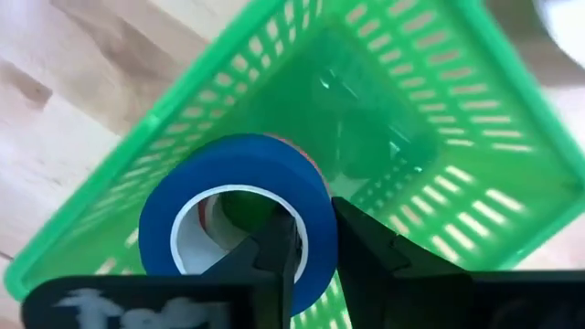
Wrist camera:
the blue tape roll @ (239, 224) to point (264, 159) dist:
6.0 cm.
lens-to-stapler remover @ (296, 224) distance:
Not found.
